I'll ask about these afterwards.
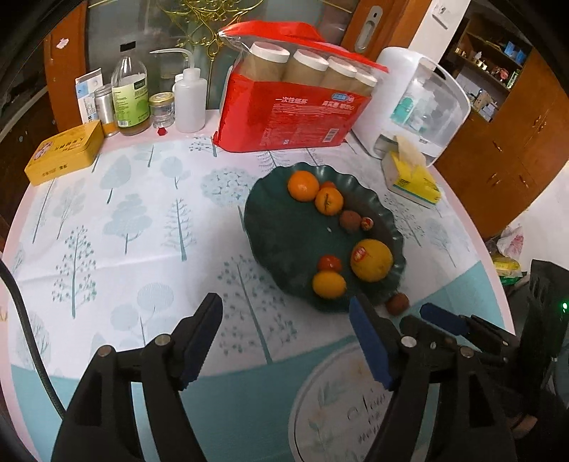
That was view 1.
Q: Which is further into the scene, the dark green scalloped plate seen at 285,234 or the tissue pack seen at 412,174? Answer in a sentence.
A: The tissue pack is the farther one.
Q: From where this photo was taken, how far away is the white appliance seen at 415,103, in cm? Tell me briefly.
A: About 39.6 centimetres.
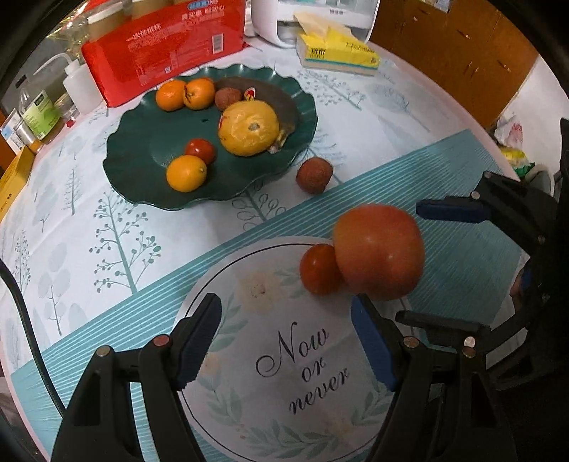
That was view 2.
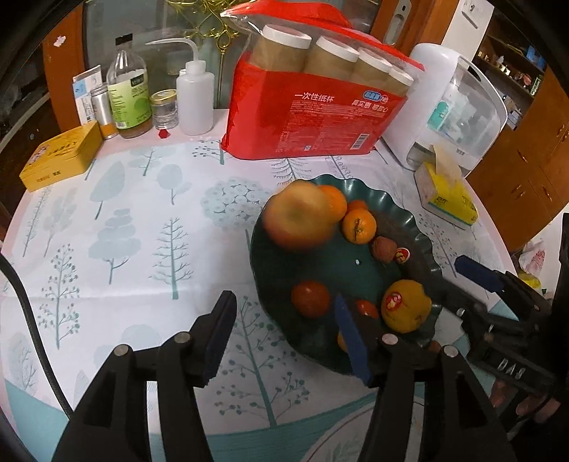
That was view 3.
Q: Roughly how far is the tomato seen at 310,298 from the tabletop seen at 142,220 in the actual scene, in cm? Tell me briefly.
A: 20.4 centimetres
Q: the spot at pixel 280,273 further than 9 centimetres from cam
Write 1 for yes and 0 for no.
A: 1
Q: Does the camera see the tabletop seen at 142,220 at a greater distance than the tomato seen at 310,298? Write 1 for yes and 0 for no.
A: 1
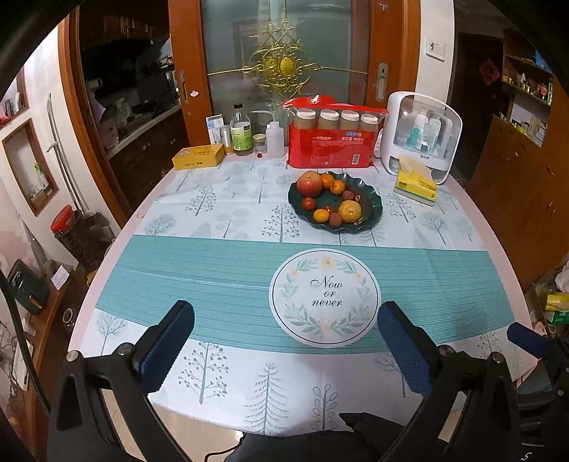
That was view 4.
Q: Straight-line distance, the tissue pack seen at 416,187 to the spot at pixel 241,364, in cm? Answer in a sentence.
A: They're about 61.8 centimetres apart.
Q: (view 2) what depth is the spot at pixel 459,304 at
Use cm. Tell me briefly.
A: Close to 15.9 centimetres.
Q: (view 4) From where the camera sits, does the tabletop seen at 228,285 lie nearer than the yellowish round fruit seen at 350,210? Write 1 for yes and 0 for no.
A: 1
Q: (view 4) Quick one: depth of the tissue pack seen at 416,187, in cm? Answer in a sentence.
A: It's roughly 53.6 centimetres from the lens.
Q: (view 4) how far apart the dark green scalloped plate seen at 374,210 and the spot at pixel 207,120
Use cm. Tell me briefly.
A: ~68.4 centimetres
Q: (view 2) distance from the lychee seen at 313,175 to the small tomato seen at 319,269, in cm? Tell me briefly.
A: 7.6 centimetres
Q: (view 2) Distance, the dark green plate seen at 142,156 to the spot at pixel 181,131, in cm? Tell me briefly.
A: Close to 5.1 centimetres.
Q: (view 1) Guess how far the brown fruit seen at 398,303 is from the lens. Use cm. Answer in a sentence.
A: It's about 24.7 centimetres away.
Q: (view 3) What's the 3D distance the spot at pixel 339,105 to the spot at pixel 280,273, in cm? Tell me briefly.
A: Approximately 22.6 centimetres.
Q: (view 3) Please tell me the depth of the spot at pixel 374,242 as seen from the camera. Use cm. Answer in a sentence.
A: It's roughly 23.5 centimetres from the lens.
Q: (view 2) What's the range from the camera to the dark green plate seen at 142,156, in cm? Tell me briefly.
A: 18.8 centimetres, roughly.
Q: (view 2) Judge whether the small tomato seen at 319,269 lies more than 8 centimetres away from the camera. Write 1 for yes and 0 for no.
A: 1
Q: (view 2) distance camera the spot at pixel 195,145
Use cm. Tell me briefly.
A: 16.8 centimetres from the camera.
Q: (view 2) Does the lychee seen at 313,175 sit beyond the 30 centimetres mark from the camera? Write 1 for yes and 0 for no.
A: 0
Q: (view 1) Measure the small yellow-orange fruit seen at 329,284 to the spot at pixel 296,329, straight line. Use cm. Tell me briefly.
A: Roughly 6.2 centimetres in a straight line.
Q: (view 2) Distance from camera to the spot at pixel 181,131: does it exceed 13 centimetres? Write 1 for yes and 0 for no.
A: 1
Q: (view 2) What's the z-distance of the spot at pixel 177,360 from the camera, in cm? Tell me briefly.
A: Roughly 6.5 centimetres.
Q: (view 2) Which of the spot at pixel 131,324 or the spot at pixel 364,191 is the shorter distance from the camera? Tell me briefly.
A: Closer: the spot at pixel 131,324
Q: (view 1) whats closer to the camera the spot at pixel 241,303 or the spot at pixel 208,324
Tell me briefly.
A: the spot at pixel 208,324
